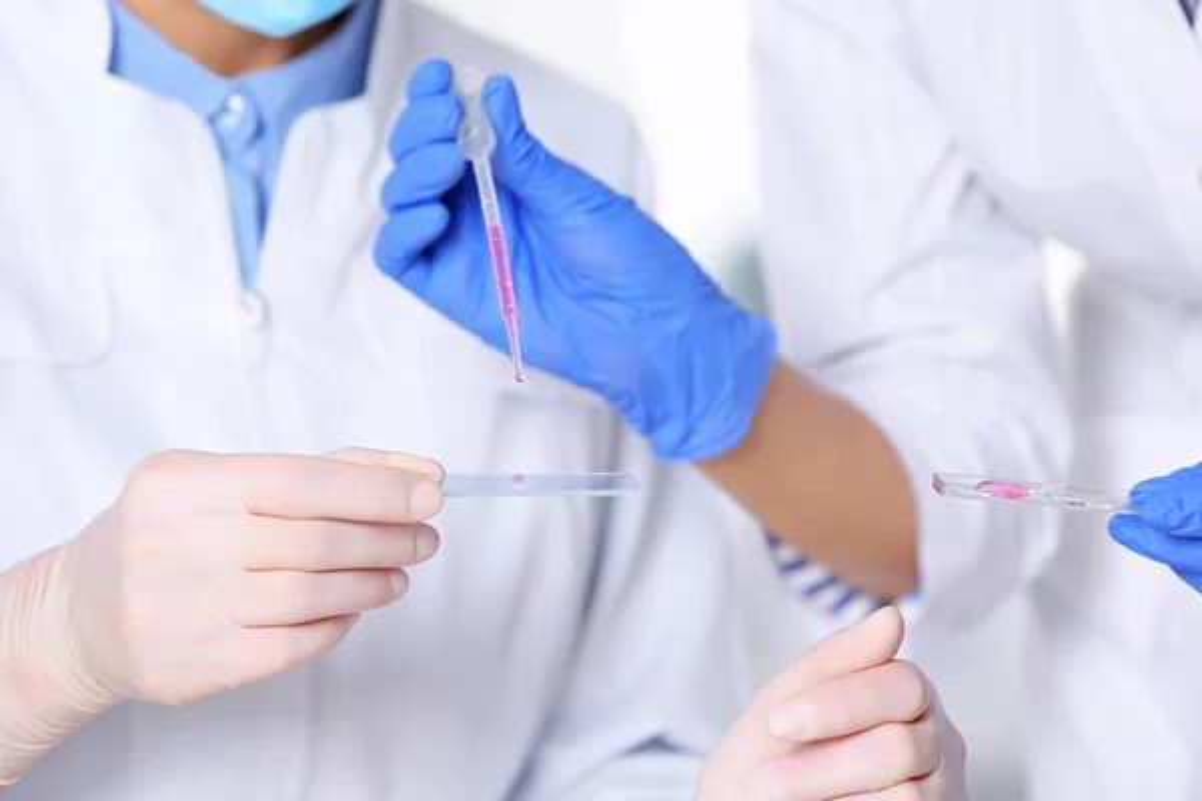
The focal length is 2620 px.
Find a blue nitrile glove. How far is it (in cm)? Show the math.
Pixel: (571, 275)
Edge pixels: (395, 135), (748, 419)
Size in the image = sqrt((748 - 395)^2 + (419 - 135)^2) = 453 px
Real size ≈ 18.7 cm
Distance = focal length * real size / size in the image = 2620 * 18.7 / 453 = 108.2 cm
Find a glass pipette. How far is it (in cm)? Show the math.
Pixel: (487, 189)
Edge pixels: (463, 69), (519, 381)
Size in the image = sqrt((519 - 463)^2 + (381 - 69)^2) = 317 px
Real size ≈ 12.5 cm
Distance = focal length * real size / size in the image = 2620 * 12.5 / 317 = 103.3 cm
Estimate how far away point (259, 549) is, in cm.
92.4
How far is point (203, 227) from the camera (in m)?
1.042
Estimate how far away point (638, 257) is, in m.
1.066
